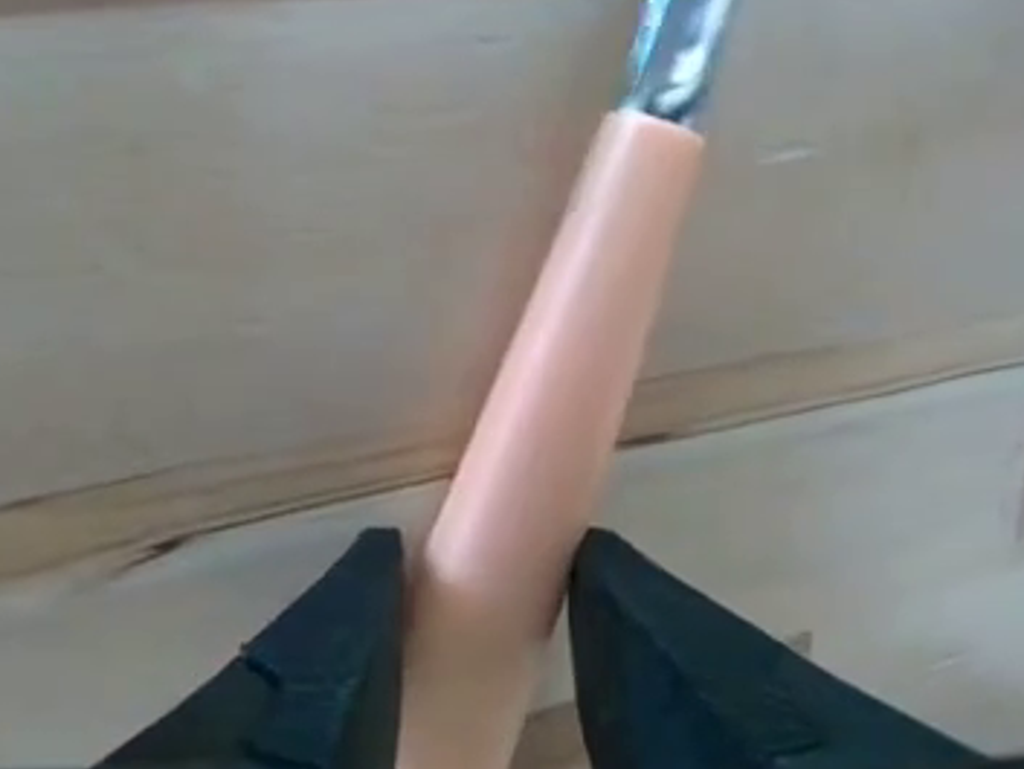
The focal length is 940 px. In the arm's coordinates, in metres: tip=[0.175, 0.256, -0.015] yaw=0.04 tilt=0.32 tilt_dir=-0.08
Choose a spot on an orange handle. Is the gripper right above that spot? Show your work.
Orange handle: at (535, 462)
Going straight down, the gripper lands at: (485, 571)
Gap right in the image ≈ 0.002 m
Gap up in the image ≈ 0.017 m
Image right, in the arm's axes = (cos(yaw), sin(yaw)) = (cos(0.04), sin(0.04)) = (0.999, 0.040)
Image up, in the arm's axes = (-sin(yaw), cos(yaw)) = (-0.040, 0.999)
Move = gap right × image right + gap up × image up = 0.002 × (0.999, 0.040) + 0.017 × (-0.040, 0.999) = (0.001, 0.017) m
Target = tip + move = (0.175, 0.256) + (0.001, 0.017) = (0.176, 0.273) m
Distance to move = √(0.001² + 0.017²) = 0.017 m
Lined up (within 0.02 m)? 0.017 < 0.02, so yes
